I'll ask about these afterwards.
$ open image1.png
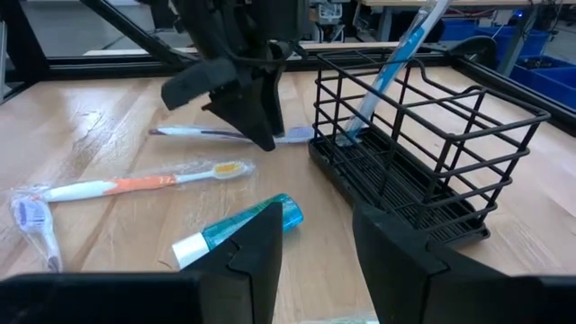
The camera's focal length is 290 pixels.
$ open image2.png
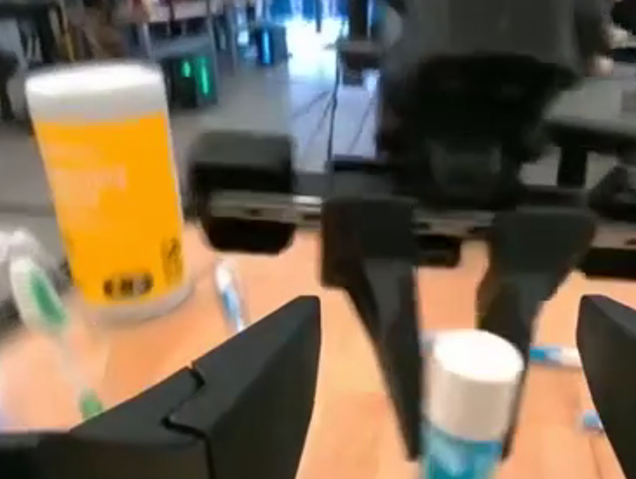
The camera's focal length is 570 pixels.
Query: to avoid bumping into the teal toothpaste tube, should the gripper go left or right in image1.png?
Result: right
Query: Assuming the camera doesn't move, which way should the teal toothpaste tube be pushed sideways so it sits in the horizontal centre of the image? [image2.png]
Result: left
